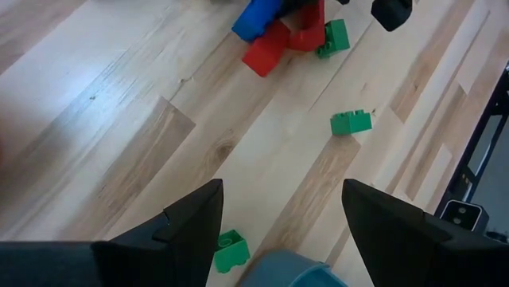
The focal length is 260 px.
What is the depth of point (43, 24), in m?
0.195
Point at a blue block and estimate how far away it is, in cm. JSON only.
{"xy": [257, 17], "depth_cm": 23.0}
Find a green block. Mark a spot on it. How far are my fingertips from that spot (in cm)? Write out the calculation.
Where the fingertips would meet: pixel (280, 191), depth ≈ 11.0 cm
Green block: pixel (351, 122), depth ≈ 28.4 cm
Ahead = object depth - fingertip depth = 28.4 - 11.0 = 17.4 cm
Right of the fingertips ≈ 9.4 cm
Down from the fingertips ≈ -4.5 cm
Straight-line distance = √(ahead² + right² + down²) = √(17.4² + 9.4² + (-4.5)²) = 20.3 cm
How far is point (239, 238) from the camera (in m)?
0.243
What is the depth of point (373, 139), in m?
0.339
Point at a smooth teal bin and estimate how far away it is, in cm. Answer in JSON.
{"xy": [283, 269], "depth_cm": 22.7}
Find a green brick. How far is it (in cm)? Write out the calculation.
Pixel: (336, 44)
Opposite edges: (327, 23), (334, 53)
Size in the image = √((334 - 327)² + (53 - 23)²) = 31 px
Physical size ≈ 3.2 cm
Depth = focal length · physical size / size in the image = 260 · 3.2 / 31 = 26.8 cm
